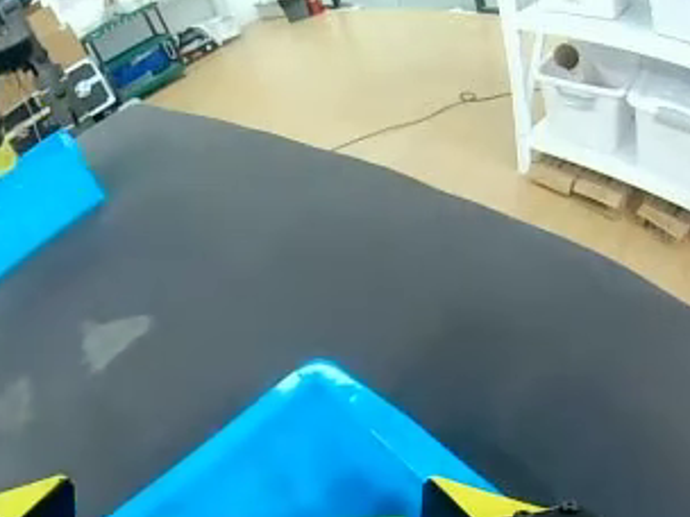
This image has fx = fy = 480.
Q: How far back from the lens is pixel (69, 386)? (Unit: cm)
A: approximately 30 centimetres
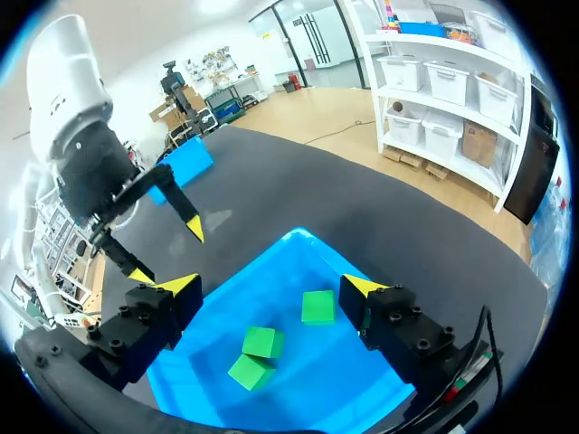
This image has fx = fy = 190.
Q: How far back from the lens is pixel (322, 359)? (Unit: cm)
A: approximately 14 centimetres
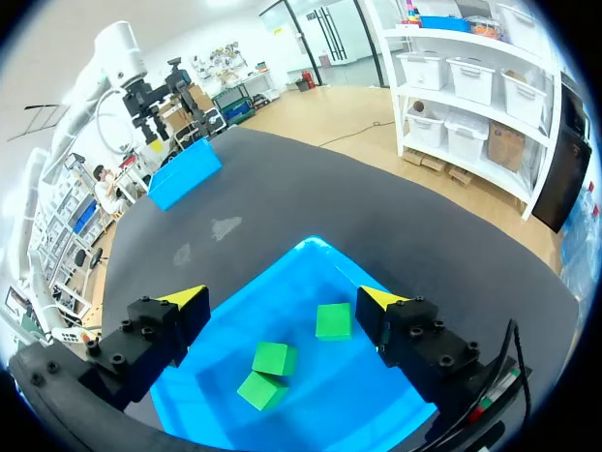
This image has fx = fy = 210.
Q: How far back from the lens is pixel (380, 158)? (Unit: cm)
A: approximately 144 centimetres
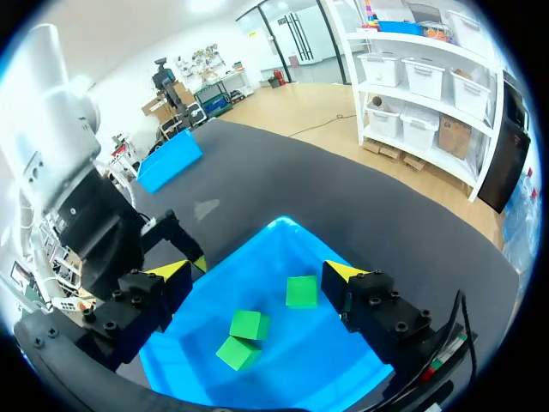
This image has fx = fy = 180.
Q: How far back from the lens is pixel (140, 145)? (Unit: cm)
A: approximately 318 centimetres
